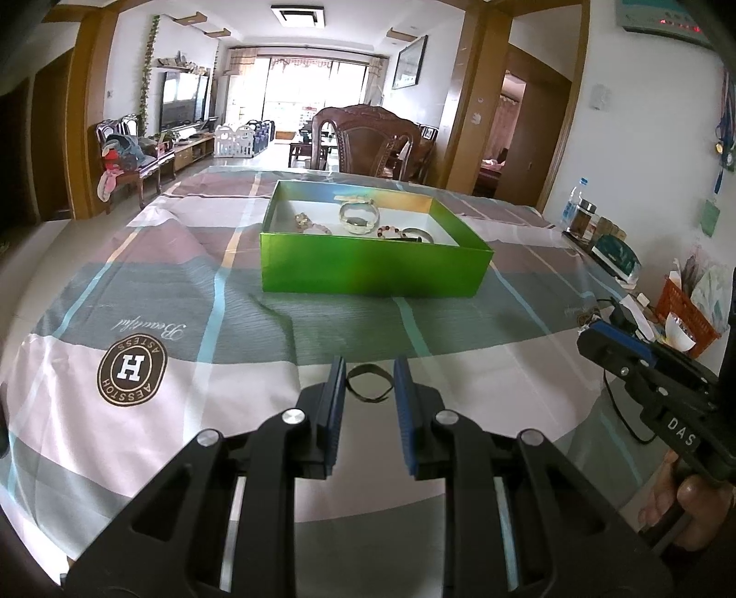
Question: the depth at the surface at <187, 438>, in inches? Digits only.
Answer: 6.0

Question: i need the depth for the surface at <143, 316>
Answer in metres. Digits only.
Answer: 0.227

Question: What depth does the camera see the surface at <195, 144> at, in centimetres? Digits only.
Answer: 324.8

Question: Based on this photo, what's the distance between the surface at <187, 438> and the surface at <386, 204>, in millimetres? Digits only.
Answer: 441

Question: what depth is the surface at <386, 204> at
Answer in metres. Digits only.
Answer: 0.474

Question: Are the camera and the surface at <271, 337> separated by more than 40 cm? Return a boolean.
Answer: false

